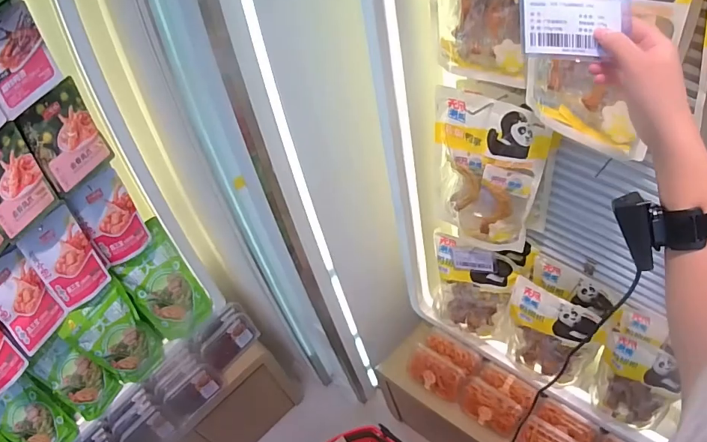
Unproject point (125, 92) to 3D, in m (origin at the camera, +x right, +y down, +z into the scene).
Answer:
(-0.597, -0.332, 1.057)

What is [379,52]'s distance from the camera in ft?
2.474

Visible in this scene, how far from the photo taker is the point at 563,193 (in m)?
0.802

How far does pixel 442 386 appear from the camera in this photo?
1.124 metres

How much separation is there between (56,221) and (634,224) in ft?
3.837

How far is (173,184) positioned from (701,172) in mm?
1343

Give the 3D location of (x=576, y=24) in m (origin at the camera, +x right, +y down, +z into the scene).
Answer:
(0.187, -0.175, 0.342)

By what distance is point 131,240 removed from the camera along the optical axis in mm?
1174

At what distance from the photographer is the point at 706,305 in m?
0.299

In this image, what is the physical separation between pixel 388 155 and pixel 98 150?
27.89 inches

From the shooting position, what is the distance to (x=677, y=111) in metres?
0.296

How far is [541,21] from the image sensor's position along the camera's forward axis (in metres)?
0.353

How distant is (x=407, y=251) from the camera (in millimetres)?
1125

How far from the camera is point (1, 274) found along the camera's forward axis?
931 mm

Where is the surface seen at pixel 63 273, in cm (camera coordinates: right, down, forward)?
(-76.3, 11.9, 102.8)
